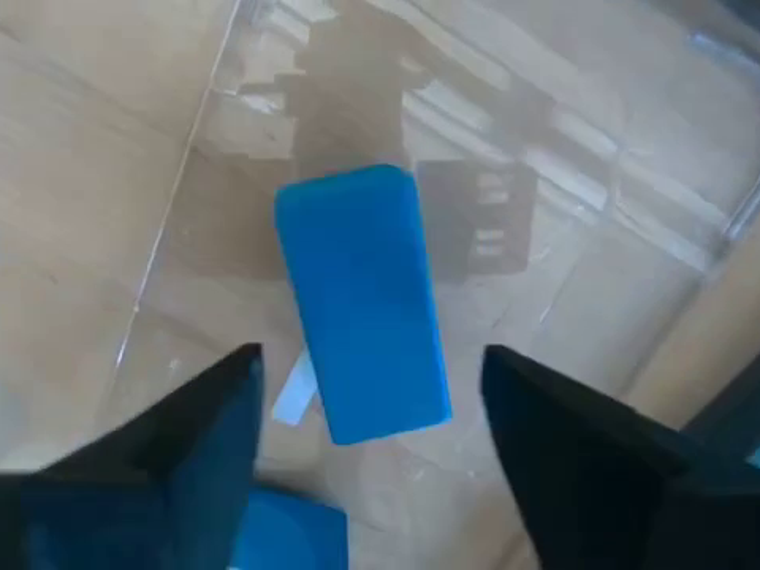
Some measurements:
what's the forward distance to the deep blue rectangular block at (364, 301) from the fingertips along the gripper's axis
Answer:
0.5 in.
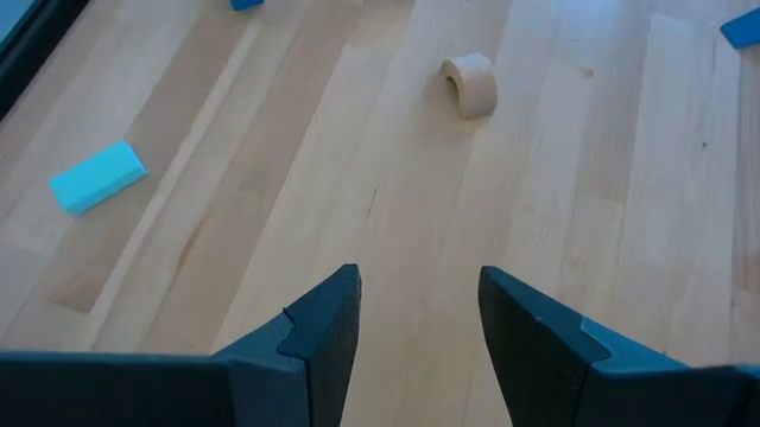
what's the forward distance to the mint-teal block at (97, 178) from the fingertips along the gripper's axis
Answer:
7.6 in.
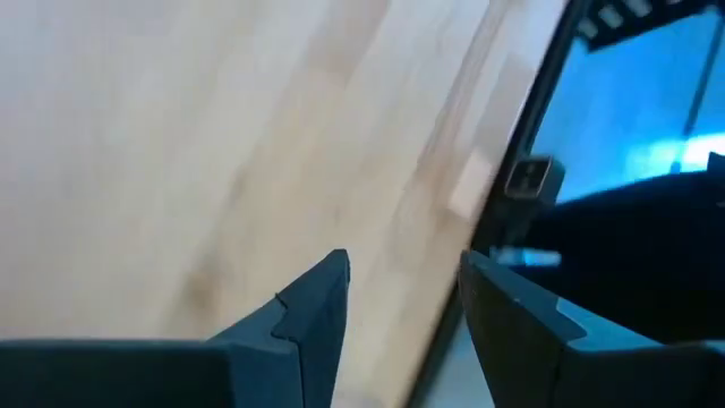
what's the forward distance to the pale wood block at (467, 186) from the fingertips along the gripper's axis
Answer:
11.1 in.
